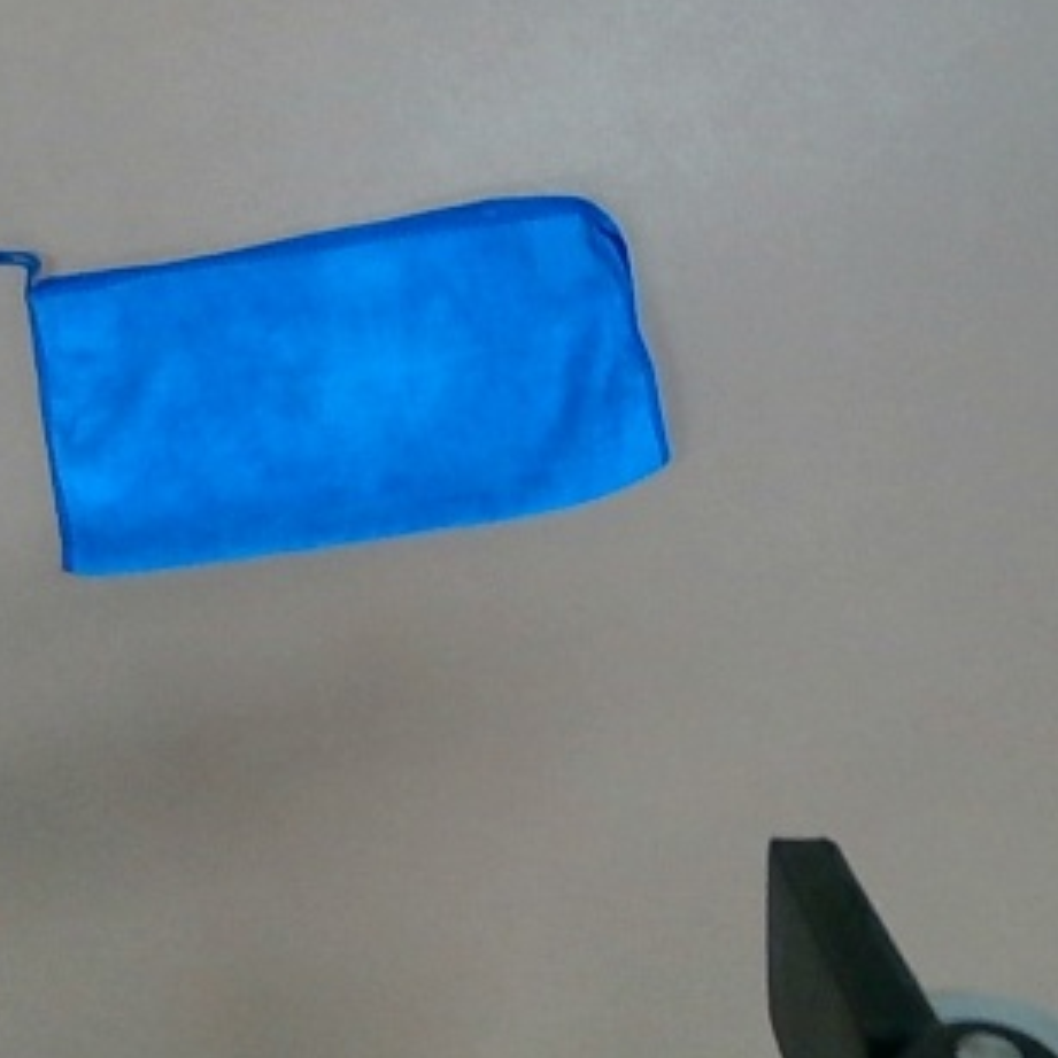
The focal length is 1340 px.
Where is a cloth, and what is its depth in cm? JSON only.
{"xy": [422, 373], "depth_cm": 65.5}
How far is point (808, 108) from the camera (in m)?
0.66
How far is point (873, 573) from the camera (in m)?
0.67
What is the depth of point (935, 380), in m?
0.66
